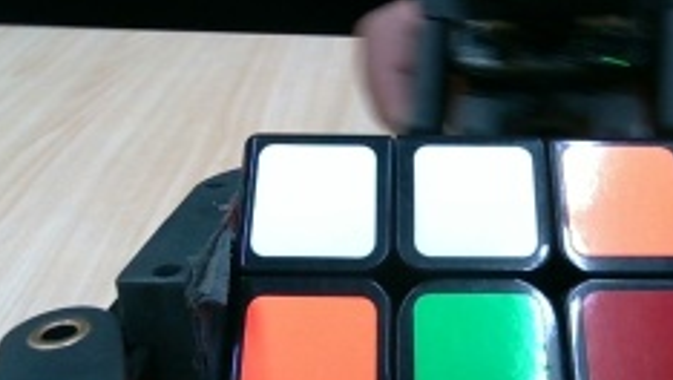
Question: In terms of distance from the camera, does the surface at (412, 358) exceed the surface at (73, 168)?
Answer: no

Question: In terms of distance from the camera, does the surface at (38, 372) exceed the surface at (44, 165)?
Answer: no

